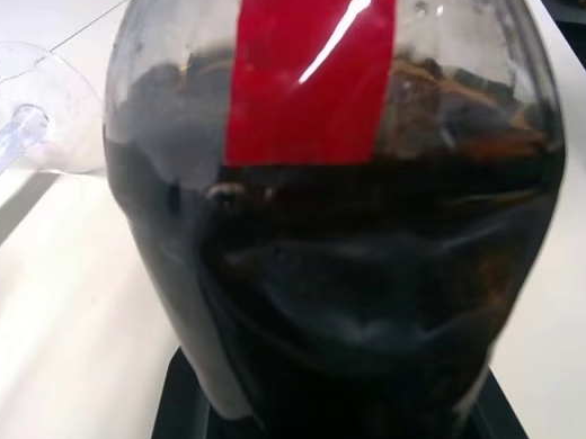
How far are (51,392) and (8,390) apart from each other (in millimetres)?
15

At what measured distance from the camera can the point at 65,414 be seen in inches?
5.24

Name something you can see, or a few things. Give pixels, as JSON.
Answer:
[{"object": "wine glass", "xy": [19, 118]}]

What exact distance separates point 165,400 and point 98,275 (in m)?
0.128

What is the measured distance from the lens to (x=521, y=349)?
0.149 metres

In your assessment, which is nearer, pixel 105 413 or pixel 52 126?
pixel 105 413

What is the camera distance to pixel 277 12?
11.8cm

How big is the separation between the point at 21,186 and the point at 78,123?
0.147 ft

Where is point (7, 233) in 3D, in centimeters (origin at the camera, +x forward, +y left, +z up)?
(19.2, 12.8, -0.6)

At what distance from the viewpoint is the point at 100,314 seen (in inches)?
6.32

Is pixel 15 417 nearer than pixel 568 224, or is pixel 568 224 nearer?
pixel 15 417

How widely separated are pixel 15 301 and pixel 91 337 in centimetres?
3.8

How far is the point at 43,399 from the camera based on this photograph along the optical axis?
13.7 centimetres

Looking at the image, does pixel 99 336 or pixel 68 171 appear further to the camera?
pixel 68 171

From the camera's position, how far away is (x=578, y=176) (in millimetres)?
219

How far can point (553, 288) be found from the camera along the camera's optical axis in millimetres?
167

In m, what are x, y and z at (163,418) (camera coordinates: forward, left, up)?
(0.060, 0.018, -0.027)

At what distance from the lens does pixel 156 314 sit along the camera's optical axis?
0.161 meters
